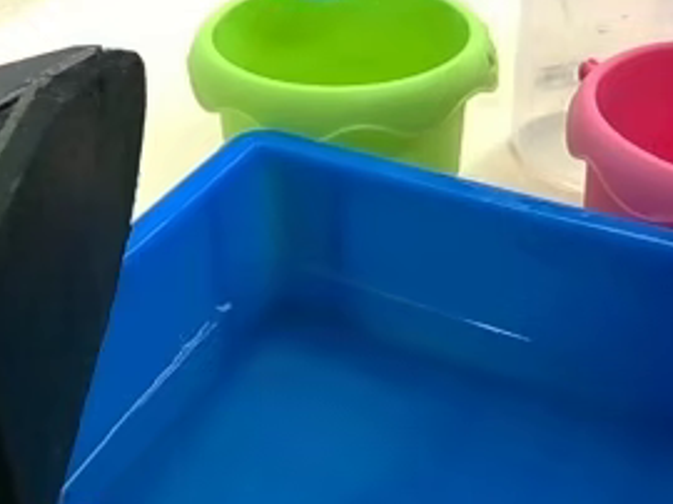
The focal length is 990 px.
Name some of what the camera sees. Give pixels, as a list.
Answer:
- clear cup (619, 11)

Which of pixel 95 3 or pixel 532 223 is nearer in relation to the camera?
pixel 532 223

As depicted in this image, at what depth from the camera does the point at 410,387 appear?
31.9 cm

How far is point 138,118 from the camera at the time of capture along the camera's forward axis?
0.098 meters

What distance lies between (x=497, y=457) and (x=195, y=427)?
9.1 centimetres

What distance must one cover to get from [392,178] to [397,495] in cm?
9.4

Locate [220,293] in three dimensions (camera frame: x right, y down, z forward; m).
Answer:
(-0.038, 0.012, 0.324)

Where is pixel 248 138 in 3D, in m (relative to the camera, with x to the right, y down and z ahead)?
(-0.030, -0.039, 0.326)

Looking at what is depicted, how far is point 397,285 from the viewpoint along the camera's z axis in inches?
12.70

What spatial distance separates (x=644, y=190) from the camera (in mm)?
290

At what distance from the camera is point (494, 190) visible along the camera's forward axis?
296 millimetres

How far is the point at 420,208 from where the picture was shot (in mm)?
304

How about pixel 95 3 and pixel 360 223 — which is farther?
pixel 95 3

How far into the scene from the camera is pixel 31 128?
70 mm

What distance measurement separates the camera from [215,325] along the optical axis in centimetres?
32.7

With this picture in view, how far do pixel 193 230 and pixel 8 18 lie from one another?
0.370 m

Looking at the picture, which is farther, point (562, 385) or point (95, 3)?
point (95, 3)

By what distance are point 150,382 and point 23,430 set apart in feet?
0.773
